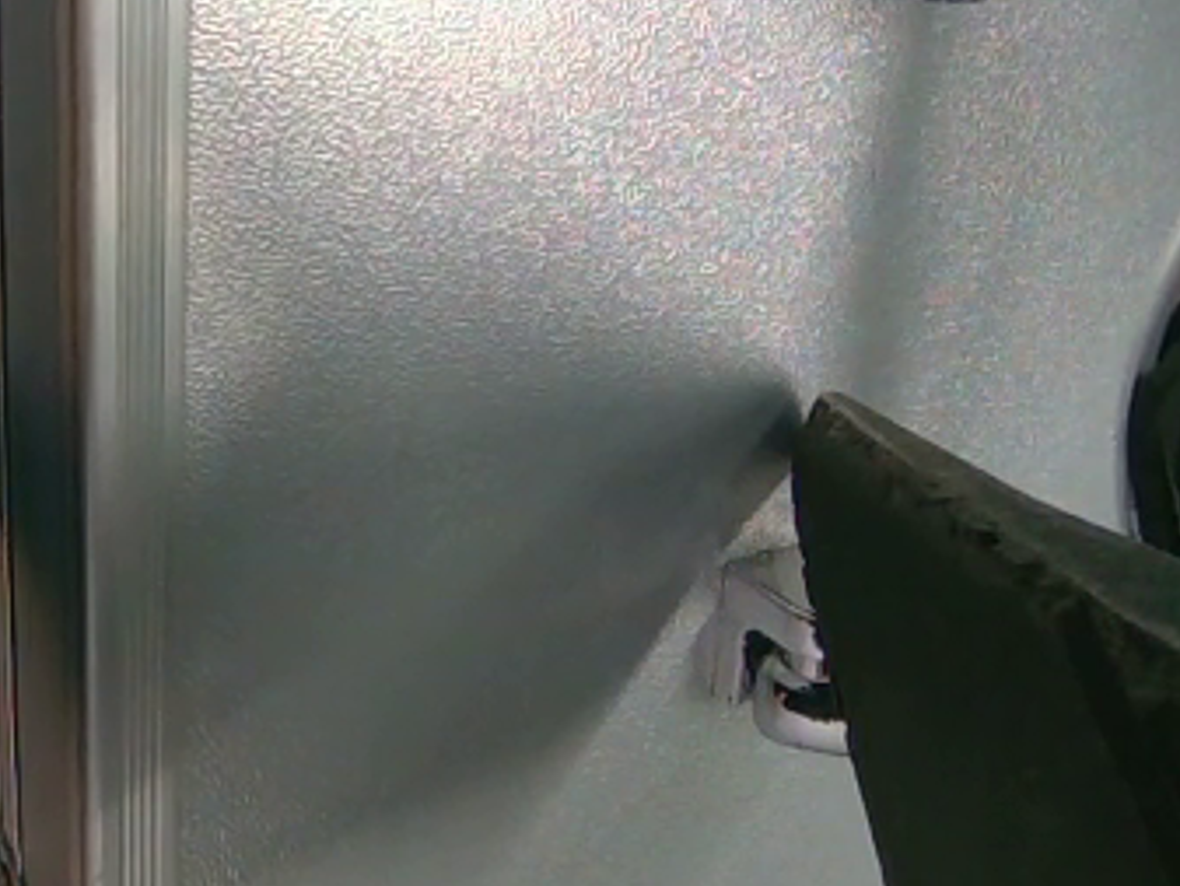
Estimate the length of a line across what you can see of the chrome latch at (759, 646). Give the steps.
Actual span ≈ 2.1 cm
Edges: (735, 560), (788, 745)
Span in pixels = √((788 − 735)² + (745 − 560)²) = 192 px
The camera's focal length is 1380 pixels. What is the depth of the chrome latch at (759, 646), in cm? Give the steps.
Distance from the camera = focal length × actual span ÷ span in pixels = 1380 × 2.1 ÷ 192 = 15.1 cm
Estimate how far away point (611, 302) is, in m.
0.136
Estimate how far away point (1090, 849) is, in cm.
8.4
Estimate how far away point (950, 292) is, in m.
0.159
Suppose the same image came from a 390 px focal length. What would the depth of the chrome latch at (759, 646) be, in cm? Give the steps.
Distance from the camera = focal length × actual span ÷ span in pixels = 390 × 2.1 ÷ 192 = 4.3 cm
